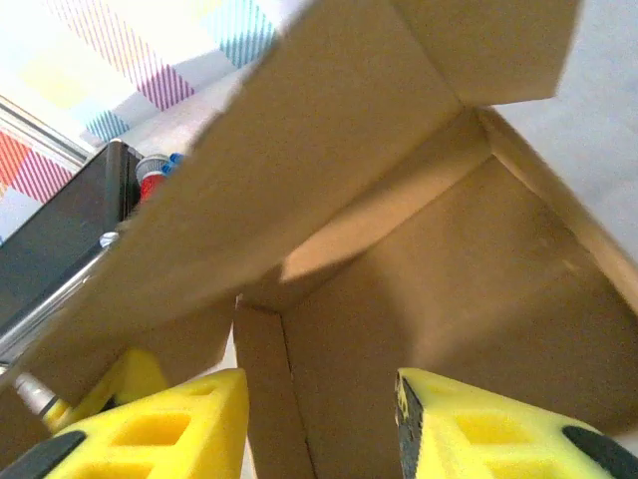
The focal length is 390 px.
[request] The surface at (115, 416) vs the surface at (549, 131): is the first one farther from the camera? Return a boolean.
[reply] false
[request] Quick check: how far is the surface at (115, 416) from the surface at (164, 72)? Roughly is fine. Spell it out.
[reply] twenty-five inches
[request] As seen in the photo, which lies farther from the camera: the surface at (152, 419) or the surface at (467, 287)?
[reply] the surface at (467, 287)
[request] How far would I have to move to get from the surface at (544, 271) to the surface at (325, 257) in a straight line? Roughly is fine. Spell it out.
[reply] five inches
